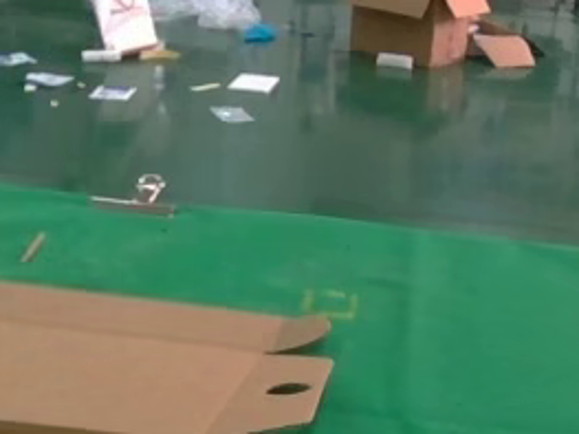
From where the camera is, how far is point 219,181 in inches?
115.20

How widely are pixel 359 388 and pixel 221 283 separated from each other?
0.532 feet

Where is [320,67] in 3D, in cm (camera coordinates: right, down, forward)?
(15.2, -70.2, 408.1)

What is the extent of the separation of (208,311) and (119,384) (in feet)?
0.428

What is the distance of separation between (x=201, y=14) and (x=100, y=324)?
435.2cm

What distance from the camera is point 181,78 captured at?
152.61 inches

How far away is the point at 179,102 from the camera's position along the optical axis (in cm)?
360.0

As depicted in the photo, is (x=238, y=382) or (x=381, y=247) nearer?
(x=238, y=382)

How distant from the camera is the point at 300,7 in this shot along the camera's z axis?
4974 millimetres

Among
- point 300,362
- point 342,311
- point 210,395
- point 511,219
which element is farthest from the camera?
point 511,219

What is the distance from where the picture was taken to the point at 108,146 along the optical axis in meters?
3.145

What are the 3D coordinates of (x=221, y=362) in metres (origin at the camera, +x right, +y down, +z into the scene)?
(-0.041, 0.090, 0.538)

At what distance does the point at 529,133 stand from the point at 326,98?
2.860 ft

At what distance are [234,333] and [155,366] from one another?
0.235ft

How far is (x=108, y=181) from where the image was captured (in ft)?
9.417

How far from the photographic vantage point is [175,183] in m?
2.908

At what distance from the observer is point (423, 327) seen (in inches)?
23.49

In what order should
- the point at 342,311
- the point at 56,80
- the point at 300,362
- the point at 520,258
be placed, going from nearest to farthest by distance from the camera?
the point at 300,362 → the point at 342,311 → the point at 520,258 → the point at 56,80

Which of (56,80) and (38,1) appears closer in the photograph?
(56,80)

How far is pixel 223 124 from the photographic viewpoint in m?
3.413

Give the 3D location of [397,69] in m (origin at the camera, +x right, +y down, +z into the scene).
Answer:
(0.516, -0.698, 4.081)

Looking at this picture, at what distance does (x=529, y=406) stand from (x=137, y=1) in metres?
3.842

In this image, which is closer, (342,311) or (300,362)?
(300,362)
